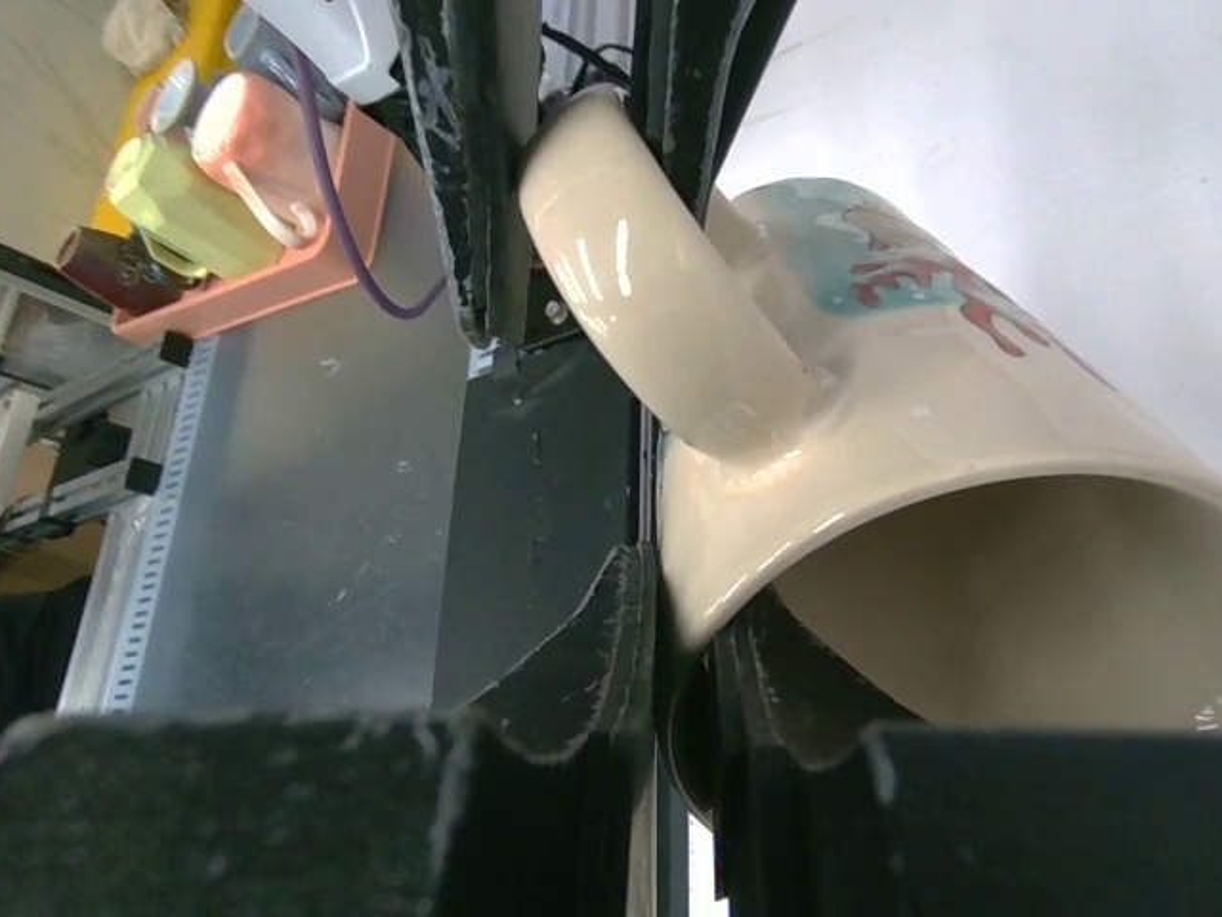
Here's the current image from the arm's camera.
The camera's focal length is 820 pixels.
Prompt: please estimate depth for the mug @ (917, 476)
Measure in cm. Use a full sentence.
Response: The distance between the lens and the mug @ (917, 476) is 9.6 cm.

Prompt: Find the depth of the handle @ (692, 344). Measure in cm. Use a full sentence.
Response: The handle @ (692, 344) lies at roughly 9.8 cm from the camera.

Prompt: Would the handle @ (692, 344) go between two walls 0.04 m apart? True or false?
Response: True.

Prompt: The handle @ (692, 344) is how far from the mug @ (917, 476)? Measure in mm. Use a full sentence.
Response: The estimated distance from the handle @ (692, 344) to the mug @ (917, 476) is 31 mm.

